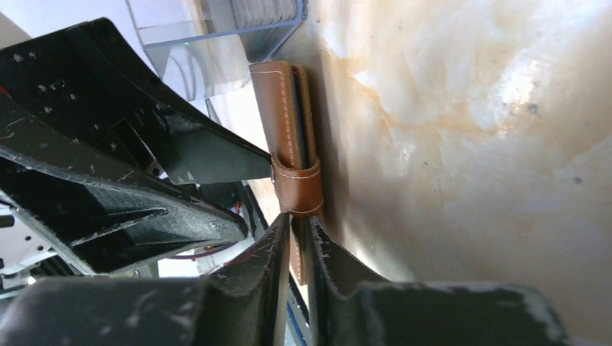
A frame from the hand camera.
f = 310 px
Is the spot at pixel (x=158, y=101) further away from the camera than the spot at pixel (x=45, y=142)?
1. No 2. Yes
2.
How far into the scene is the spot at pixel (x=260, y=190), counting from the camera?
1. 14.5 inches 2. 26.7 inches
1.
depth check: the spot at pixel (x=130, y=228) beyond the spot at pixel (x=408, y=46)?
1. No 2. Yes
2.
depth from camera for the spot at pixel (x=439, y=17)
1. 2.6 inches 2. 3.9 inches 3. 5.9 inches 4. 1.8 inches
1.
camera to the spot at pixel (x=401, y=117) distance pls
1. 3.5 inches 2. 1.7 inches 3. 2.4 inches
1.
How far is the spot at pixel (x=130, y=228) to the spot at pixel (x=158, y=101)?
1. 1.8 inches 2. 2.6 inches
2.
